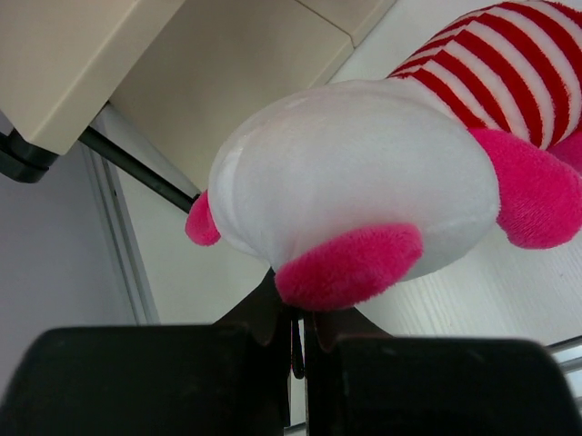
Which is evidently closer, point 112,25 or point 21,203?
point 112,25

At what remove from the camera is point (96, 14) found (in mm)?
184

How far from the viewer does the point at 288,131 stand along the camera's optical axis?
10.3 centimetres

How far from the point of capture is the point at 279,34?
0.388 m

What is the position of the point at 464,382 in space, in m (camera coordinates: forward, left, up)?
(0.030, -0.015, -0.014)

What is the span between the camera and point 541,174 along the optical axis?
12.0 centimetres

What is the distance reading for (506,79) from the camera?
0.138 metres

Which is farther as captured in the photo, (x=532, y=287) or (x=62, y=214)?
(x=62, y=214)

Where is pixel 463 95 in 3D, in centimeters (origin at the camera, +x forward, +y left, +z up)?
(13.6, -6.5, 4.8)

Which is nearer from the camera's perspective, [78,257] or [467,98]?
[467,98]

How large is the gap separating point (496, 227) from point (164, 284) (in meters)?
0.362

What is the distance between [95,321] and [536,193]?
46.7 cm

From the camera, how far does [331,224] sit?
9.1 centimetres

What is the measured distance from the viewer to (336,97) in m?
0.106

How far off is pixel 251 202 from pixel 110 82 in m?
0.145

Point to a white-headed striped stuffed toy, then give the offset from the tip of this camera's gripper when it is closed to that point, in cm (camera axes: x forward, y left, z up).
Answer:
(364,182), offset (-5.7, -1.7, 2.9)

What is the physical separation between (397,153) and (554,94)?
9.3 cm

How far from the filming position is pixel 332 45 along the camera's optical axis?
0.371 metres
